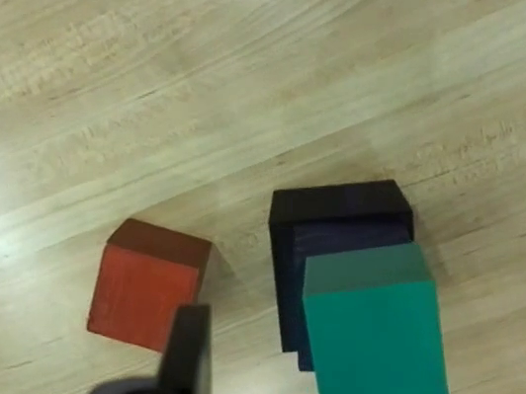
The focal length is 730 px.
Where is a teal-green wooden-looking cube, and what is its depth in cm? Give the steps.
Pixel: (371, 303)
Opposite edges: (309, 336), (439, 320)
Apparent size = √((439 - 309)² + (336 - 320)²) = 131 px
Real size ≈ 4.4 cm
Distance from the camera = focal length · real size / apparent size = 730 · 4.4 / 131 = 24.5 cm
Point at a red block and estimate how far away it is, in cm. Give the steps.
Pixel: (155, 259)
Opposite edges: (131, 342), (163, 228)
Apparent size = √((163 - 131)² + (342 - 228)²) = 118 px
Real size ≈ 6.4 cm
Distance from the camera = focal length · real size / apparent size = 730 · 6.4 / 118 = 39.6 cm
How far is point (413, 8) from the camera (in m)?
0.365
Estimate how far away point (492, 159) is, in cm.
38.6
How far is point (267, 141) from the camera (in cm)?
39.1
